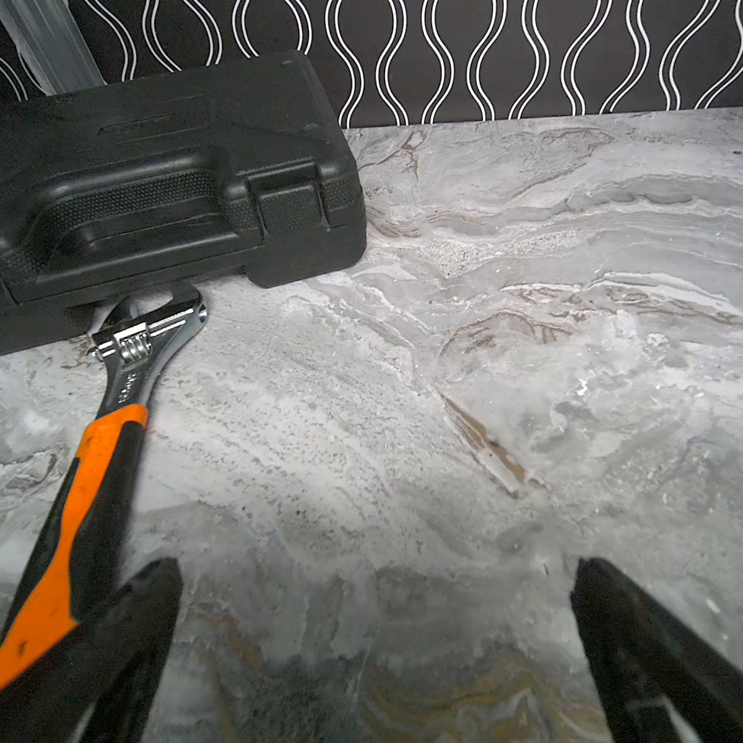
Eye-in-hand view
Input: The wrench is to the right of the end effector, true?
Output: no
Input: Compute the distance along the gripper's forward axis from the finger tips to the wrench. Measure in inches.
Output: roughly 1.1 in
